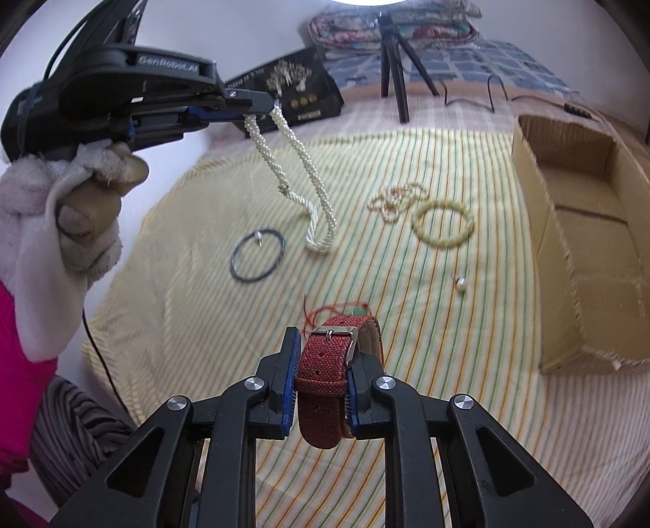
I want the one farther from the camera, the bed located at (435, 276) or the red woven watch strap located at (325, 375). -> The bed
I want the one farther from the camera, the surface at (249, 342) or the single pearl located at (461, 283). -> The surface at (249, 342)
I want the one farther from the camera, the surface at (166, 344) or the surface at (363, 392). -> The surface at (166, 344)
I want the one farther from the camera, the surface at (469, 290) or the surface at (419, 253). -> The surface at (419, 253)
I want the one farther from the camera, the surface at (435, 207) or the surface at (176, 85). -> The surface at (435, 207)
